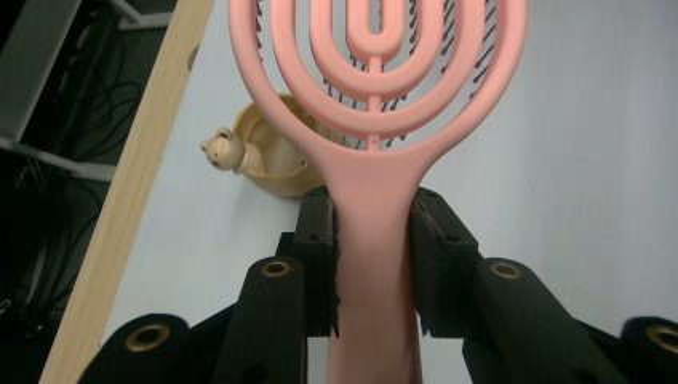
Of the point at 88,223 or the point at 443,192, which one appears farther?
the point at 88,223

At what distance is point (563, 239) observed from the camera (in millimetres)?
238

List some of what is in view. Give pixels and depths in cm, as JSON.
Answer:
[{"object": "pink hairbrush", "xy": [376, 160], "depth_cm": 7.8}]

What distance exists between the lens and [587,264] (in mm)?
229

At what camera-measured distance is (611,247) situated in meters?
0.227

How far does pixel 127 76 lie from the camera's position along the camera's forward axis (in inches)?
63.13

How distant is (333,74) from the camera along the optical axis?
0.250 ft

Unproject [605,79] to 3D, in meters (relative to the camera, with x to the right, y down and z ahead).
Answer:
(0.199, -0.084, 0.258)

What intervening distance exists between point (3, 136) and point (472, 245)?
1.758 m

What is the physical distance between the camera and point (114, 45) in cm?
170.6

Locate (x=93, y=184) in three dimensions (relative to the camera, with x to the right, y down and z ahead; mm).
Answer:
(-1048, -31, 1471)

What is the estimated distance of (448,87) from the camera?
0.252 feet

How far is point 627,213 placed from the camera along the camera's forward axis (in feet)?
0.753

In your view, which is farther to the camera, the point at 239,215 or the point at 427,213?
the point at 239,215

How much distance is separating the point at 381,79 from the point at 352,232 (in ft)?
0.114

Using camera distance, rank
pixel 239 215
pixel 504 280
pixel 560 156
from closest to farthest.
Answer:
pixel 504 280, pixel 560 156, pixel 239 215

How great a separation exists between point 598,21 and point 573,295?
0.213 meters

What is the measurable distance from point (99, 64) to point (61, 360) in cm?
177.3
